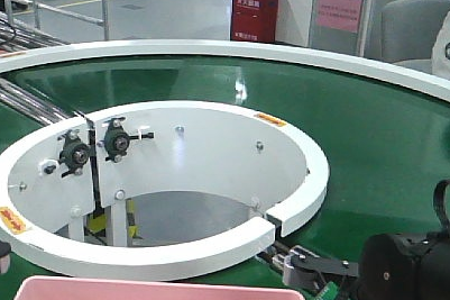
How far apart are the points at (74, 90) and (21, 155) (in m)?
0.472
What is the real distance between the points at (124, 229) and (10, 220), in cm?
53.8
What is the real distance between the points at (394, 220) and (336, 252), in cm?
15.0
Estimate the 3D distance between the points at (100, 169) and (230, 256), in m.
0.575
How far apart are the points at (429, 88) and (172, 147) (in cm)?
70.2
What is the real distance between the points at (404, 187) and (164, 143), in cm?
55.4
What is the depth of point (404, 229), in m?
0.934
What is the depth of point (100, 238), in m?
1.927
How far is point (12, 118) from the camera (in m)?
1.328
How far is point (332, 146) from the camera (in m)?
1.184
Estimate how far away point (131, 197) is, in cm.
135.2
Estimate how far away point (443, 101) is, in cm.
141.9
